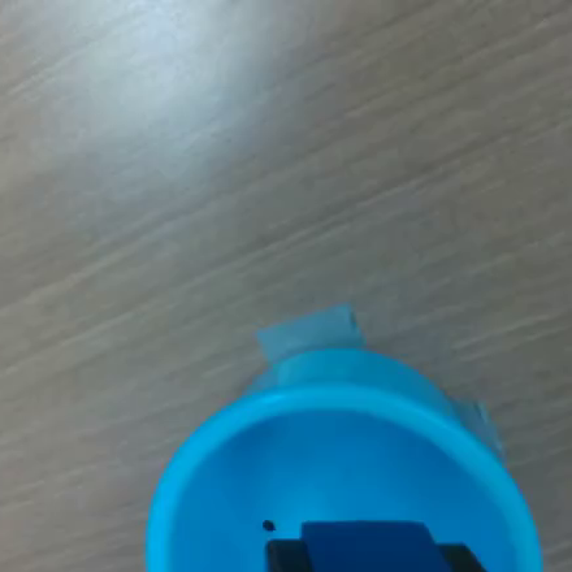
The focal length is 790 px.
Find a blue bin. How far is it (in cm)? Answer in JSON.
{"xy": [342, 434], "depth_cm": 26.8}
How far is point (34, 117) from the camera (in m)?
0.273
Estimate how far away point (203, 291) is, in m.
0.274
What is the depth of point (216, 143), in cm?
26.2
